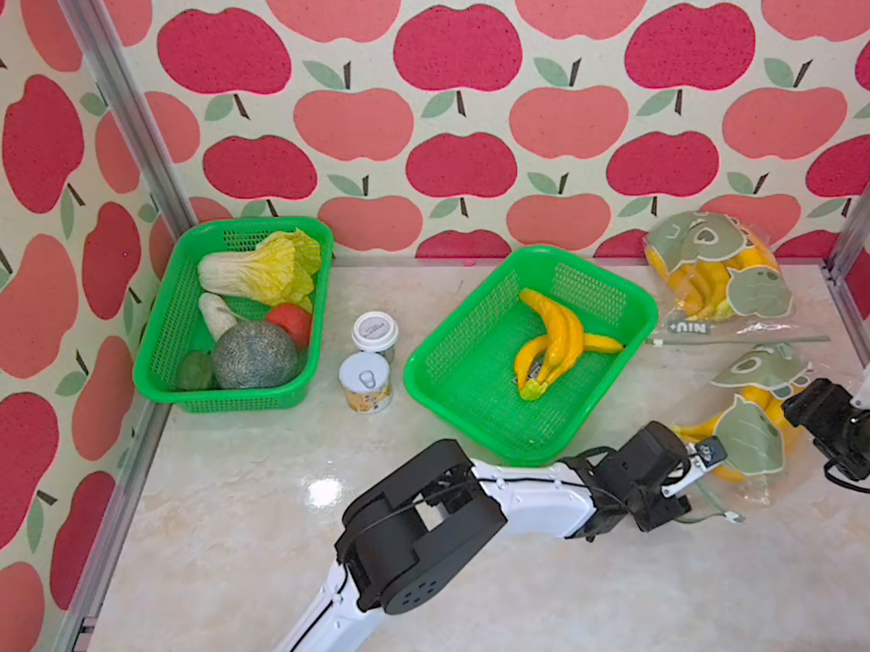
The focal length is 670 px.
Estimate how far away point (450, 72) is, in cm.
100.1
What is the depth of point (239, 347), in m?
0.96
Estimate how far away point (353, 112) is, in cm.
104.4
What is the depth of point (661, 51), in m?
0.98
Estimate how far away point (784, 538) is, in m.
0.91
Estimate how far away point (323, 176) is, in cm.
113.4
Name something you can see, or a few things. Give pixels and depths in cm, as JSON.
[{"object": "green basket with vegetables", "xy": [238, 315], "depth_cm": 111.1}, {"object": "green netted melon", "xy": [253, 355], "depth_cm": 96.0}, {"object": "pull-tab tin can", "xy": [365, 377], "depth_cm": 100.8}, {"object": "white lidded cup", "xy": [375, 332], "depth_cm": 104.8}, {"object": "white mushroom toy", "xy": [217, 317], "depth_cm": 110.0}, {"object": "empty green plastic basket", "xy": [466, 367], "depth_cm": 107.7}]
